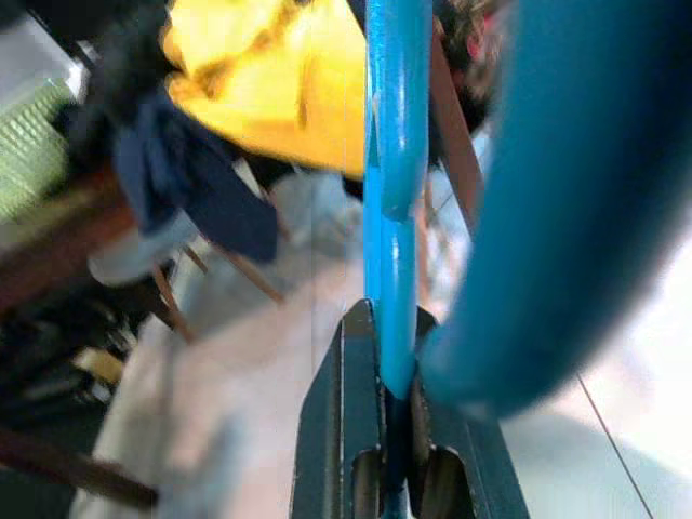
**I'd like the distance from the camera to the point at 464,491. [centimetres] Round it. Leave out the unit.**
6

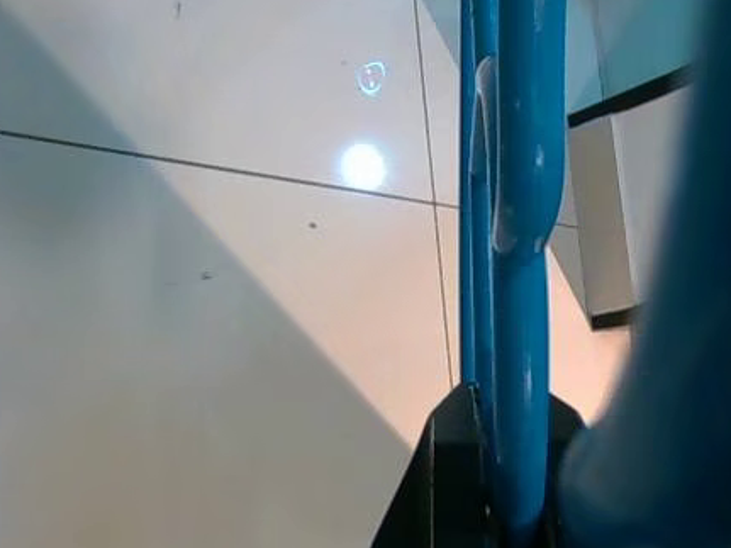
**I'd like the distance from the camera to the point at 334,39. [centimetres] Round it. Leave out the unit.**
92

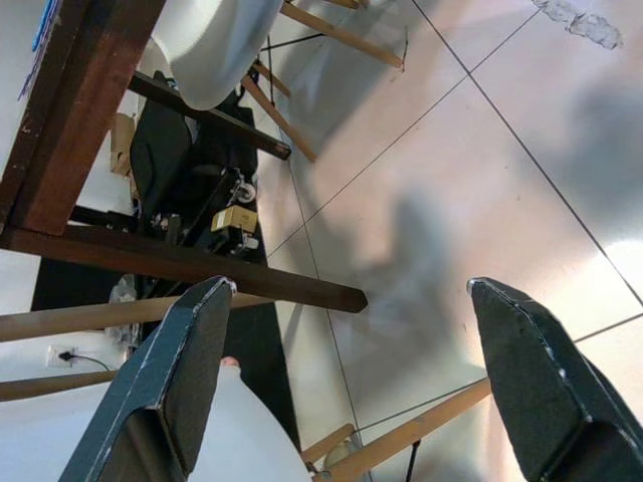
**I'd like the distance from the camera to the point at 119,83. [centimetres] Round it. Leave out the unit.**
40

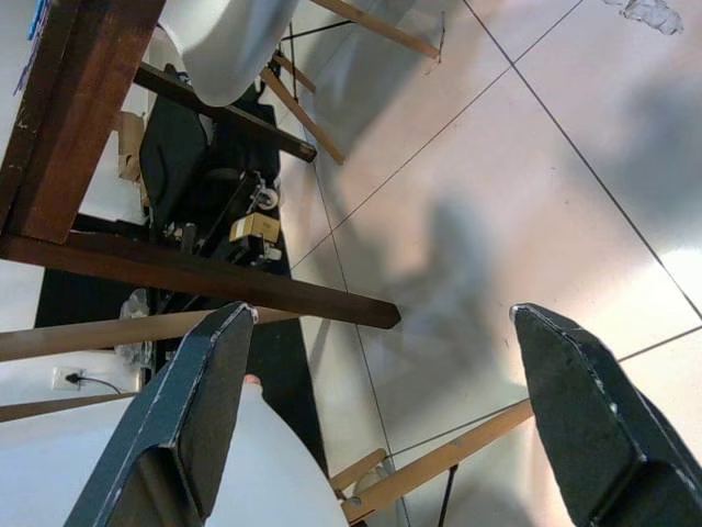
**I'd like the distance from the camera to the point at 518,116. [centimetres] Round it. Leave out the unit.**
85

